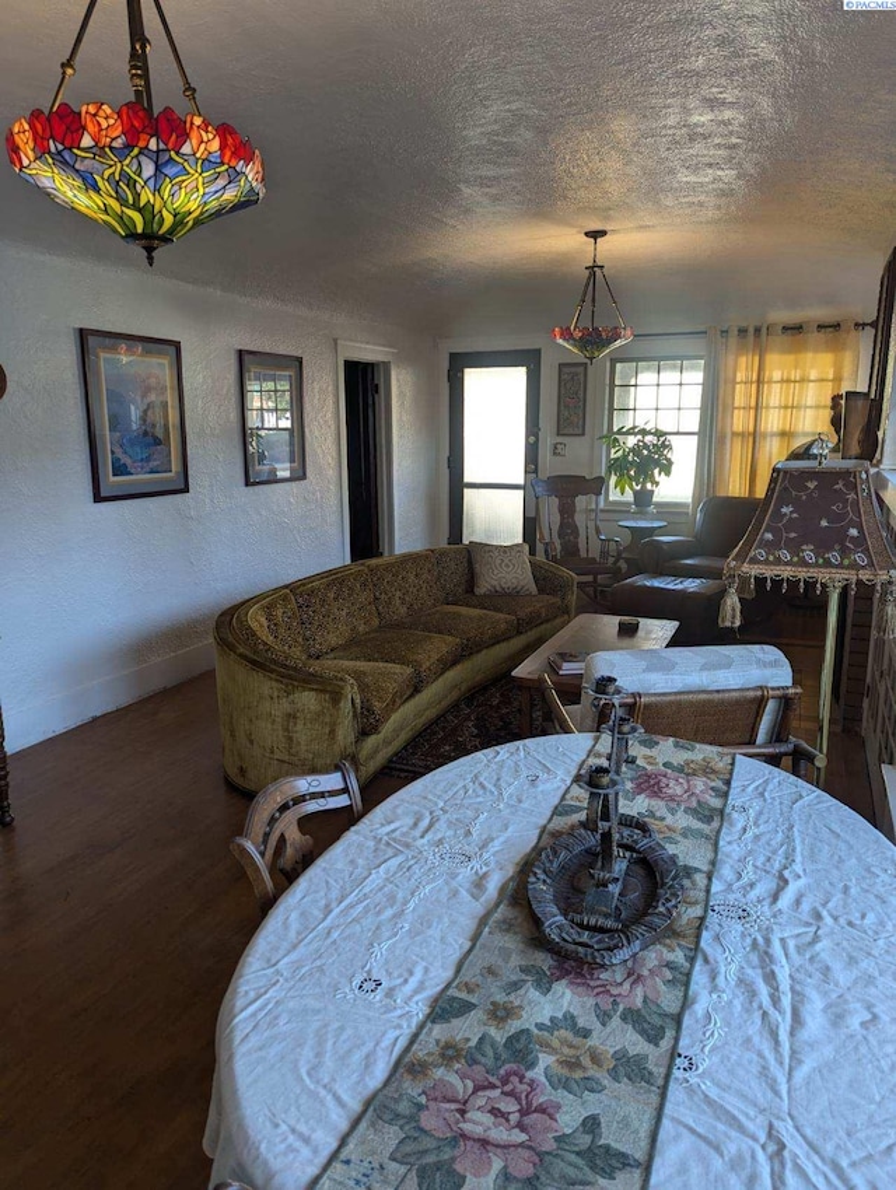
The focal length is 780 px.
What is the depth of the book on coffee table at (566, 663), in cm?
352.3
